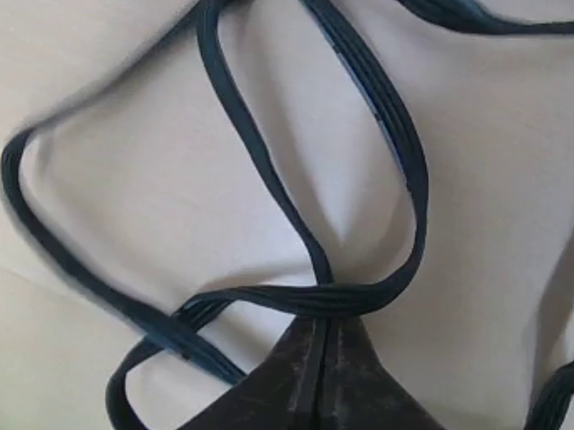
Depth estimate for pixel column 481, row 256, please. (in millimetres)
Around 136 millimetres
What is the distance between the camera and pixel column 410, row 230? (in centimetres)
Around 13.9 centimetres
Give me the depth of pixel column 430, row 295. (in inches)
Around 5.6 inches
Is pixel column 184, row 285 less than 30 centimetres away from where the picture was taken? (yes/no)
Yes
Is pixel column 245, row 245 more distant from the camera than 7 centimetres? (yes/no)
Yes
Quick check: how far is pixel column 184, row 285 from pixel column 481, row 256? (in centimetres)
Around 6.9 centimetres
